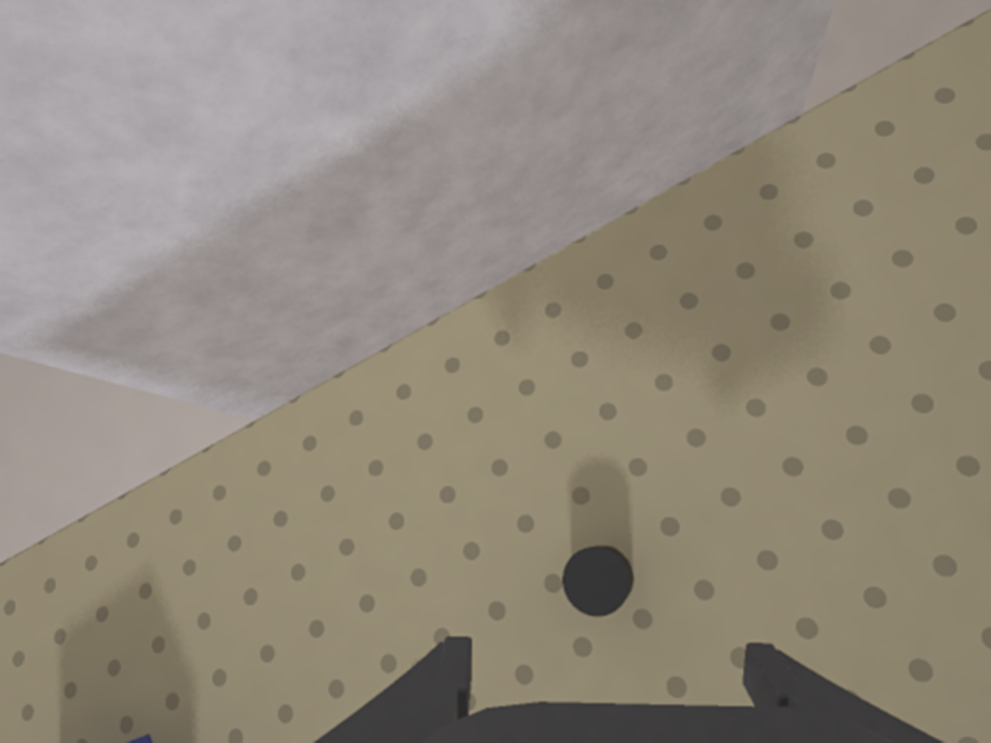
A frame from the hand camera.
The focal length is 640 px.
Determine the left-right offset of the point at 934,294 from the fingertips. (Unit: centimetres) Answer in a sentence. Seen from the wrist camera, the point at 934,294 is offset from the fingertips by 12.7 cm to the right.
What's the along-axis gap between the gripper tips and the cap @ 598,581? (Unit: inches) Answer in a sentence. Along where the gripper points, the separation between its tips and the cap @ 598,581 is 2.0 in.
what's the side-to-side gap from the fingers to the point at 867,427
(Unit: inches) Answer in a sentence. The horizontal offset in the image from the tool tip to the point at 867,427 is 4.0 in to the right.
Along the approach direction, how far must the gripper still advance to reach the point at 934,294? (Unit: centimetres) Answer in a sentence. In the pointing direction, the distance still to close between the jaws and the point at 934,294 is 8.7 cm.
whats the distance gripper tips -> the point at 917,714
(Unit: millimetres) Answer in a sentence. The distance separating the point at 917,714 from the fingertips is 117 mm.
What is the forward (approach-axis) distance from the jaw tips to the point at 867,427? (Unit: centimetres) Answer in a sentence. Only counting the approach direction, the point at 867,427 is forward of the fingertip plane by 7.4 cm.
